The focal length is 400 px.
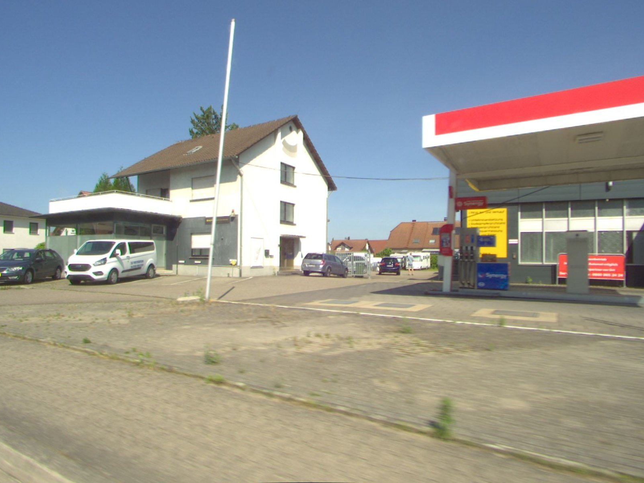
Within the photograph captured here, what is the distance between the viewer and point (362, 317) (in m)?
7.43

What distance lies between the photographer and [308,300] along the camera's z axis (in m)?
11.4

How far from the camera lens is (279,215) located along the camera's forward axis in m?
24.9

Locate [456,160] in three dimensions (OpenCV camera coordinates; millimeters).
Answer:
(4175, -2417, 12527)

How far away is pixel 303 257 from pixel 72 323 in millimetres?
21083

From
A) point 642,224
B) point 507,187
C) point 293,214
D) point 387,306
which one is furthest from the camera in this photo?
point 293,214

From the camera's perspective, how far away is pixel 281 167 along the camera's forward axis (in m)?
25.2

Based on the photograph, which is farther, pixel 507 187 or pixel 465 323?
pixel 507 187

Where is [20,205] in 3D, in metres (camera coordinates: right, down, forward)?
(-34.09, -3.87, 43.41)

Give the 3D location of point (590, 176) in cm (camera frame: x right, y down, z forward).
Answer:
(1005, -234, 1530)

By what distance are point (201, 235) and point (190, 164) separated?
4.09 m

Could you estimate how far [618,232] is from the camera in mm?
18884

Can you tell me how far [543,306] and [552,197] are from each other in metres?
11.4

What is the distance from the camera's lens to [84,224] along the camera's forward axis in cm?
2706

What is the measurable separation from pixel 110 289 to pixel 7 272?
16.1 feet

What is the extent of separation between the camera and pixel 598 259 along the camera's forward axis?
736 inches

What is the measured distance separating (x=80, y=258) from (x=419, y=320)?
15397mm

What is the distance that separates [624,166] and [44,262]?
23129 millimetres

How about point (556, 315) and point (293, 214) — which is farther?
point (293, 214)

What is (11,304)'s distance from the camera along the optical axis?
981cm

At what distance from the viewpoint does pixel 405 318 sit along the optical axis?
721cm

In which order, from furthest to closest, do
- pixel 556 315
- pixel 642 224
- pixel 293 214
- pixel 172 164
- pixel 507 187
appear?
pixel 293 214, pixel 172 164, pixel 642 224, pixel 507 187, pixel 556 315

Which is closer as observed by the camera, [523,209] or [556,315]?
[556,315]
